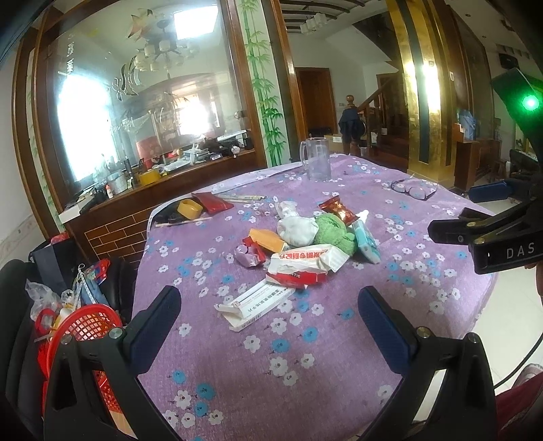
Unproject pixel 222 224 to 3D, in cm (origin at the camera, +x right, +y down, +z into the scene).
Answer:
(-12.8, -0.7, 55.0)

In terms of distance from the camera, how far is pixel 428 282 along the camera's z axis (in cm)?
25.5

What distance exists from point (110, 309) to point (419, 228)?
25.40 inches

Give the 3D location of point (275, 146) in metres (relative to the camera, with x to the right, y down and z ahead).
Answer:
(0.031, -0.486, 1.193)

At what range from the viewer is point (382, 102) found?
279.8 cm

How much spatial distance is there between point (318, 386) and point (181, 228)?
52.9 centimetres

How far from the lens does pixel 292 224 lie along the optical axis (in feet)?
1.176

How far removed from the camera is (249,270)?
37.4 cm

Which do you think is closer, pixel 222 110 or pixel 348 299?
pixel 348 299

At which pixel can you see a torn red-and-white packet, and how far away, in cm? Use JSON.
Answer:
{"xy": [305, 266], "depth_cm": 29.8}

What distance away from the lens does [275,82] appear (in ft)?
3.297

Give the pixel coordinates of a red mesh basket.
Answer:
[90,322]

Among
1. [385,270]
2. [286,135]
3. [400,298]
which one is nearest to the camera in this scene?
[400,298]

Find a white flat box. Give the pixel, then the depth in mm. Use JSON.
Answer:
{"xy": [255, 302], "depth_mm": 288}

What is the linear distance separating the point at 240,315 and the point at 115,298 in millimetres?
849

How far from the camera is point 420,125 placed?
1.495 meters

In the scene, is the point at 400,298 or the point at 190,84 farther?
the point at 190,84

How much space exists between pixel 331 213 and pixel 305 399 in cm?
30.1

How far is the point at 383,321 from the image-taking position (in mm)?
75

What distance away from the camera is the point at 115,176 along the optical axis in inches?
32.80

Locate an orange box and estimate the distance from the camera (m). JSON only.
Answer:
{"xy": [267, 239], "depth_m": 0.404}
